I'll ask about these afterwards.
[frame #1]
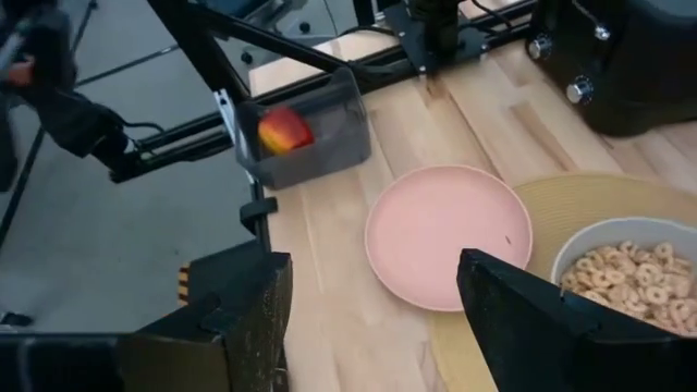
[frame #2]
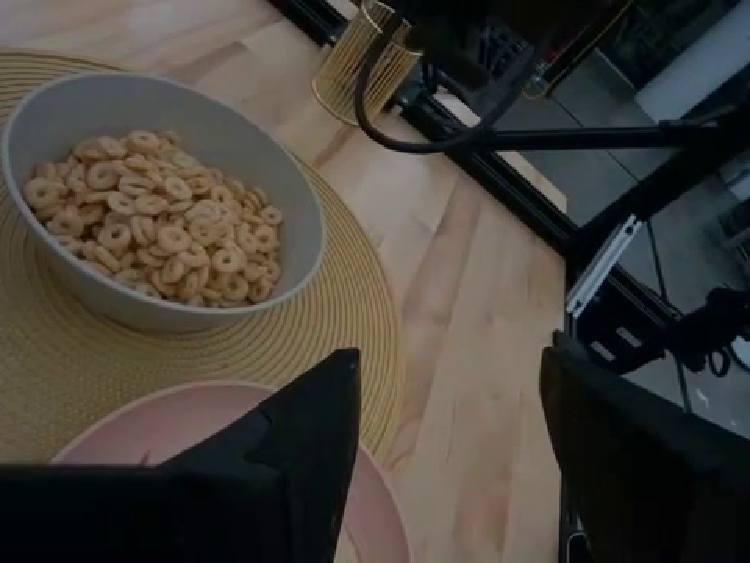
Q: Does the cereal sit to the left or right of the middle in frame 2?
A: left
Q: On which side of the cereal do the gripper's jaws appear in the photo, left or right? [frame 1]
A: left
